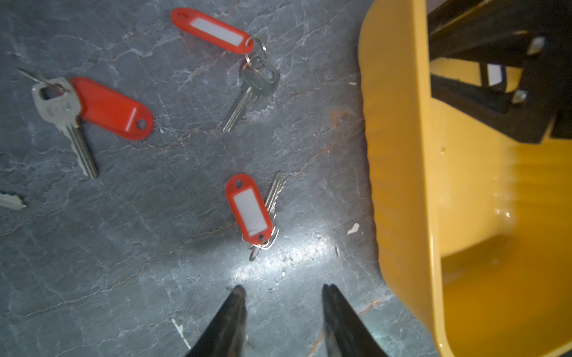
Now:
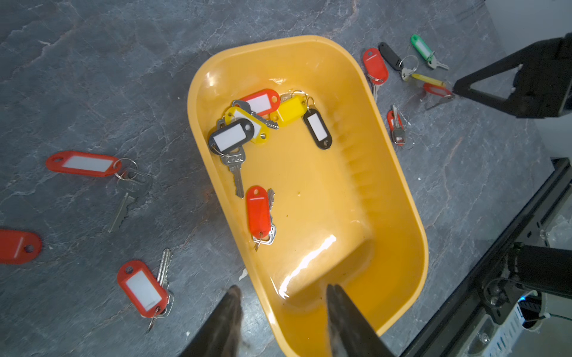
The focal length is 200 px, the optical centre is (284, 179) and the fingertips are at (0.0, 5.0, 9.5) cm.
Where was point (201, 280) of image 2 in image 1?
[308, 221]
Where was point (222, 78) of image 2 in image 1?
out of view
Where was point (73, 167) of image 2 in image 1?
[201, 29]
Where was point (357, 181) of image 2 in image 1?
[518, 157]
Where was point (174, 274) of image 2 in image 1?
[282, 204]
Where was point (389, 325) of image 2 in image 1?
out of view
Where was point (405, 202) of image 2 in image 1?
out of view
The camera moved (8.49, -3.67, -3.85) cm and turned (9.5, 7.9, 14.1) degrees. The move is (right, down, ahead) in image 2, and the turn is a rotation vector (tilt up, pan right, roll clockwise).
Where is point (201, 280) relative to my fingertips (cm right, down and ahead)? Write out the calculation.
Same point in image 1: (308, 221)
Lens distortion: small
With the camera's turn undone = (308, 221) rotated by (-9.5, -7.9, -14.1) degrees = (295, 252)
Parallax in x = 295 - 201 = 94 px
Pixels from centre = 295 - 284 = 11 px
Depth = (focal length · move right - pixels from centre · move ahead) / parallax = (200 · 8.49 - 11 · (-3.85)) / 94 = (1698 - (-42.35)) / 94 = 1740.35 / 94 = 18.5 cm
Right of the camera ≈ -7.7 cm
Down from the camera ≈ 8.8 cm
From the fingertips = (right, down, depth) - fingertips = (-7.7, 8.8, 18.5) - (0.0, 5.0, 9.5) = (-7.7, 3.8, 9.0) cm
Between the fingers? no
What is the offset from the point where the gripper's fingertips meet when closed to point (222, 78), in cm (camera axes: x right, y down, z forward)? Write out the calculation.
Same point in image 1: out of view, so can't triangulate
Depth ≈ 16.8 cm
Right of the camera ≈ -5.2 cm
Down from the camera ≈ -7.9 cm
From the fingertips = (right, down, depth) - fingertips = (-5.2, -7.9, 16.8) - (0.0, 5.0, 9.5) = (-5.2, -12.9, 7.3) cm
Between the fingers? no
